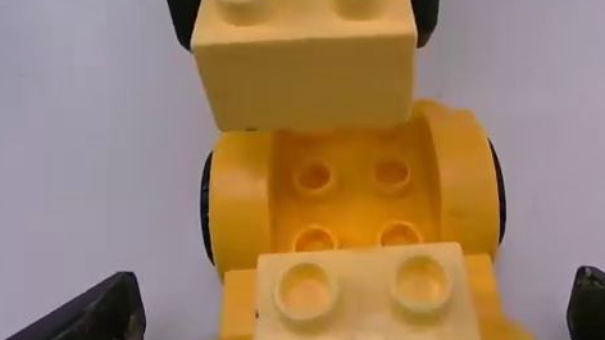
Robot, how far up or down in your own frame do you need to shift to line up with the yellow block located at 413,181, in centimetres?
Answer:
Up by 1.5 cm.
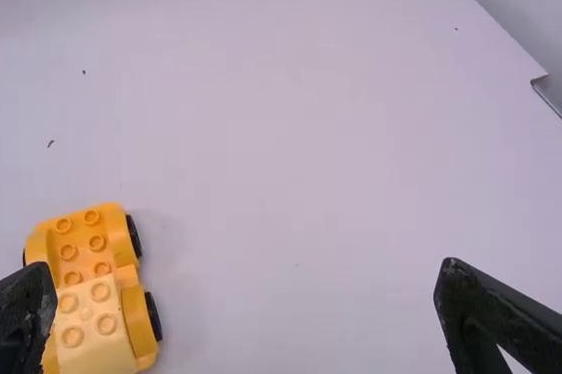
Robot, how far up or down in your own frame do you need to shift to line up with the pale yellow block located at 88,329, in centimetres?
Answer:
Down by 9.1 cm.
